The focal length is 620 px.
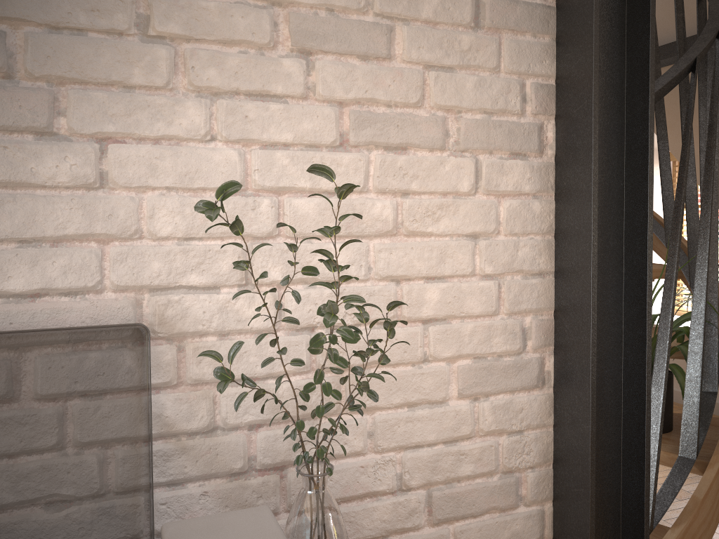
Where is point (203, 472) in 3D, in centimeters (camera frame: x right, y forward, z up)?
(-23, 92, -34)

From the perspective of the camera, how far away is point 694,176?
223cm

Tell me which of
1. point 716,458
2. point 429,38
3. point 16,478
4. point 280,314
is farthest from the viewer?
point 716,458

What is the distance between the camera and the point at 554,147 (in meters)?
1.14

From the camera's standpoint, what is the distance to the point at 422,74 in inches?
40.8

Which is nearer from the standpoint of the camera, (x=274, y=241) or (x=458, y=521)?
(x=274, y=241)

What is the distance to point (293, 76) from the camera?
95 centimetres

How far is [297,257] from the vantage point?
3.17ft

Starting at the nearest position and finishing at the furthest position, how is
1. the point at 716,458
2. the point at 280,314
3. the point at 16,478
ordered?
1. the point at 16,478
2. the point at 280,314
3. the point at 716,458

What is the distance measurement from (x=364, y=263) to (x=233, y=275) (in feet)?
0.70

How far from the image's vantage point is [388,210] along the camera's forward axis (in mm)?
1020

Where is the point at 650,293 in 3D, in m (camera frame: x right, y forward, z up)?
(0.52, 1.11, -0.09)

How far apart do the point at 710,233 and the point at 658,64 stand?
1108 mm

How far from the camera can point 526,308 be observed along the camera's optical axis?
1127 millimetres

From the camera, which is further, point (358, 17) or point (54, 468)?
point (358, 17)

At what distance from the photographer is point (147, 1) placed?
0.87 meters

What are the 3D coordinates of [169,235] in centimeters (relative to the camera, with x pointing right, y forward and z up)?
(-27, 89, 1)

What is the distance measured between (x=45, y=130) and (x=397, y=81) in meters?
0.53

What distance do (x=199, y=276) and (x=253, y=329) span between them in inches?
4.6

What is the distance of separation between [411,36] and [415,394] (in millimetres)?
597

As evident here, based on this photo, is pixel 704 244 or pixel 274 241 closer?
pixel 274 241

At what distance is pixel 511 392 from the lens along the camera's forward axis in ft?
3.68

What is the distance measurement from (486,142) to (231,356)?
0.58m
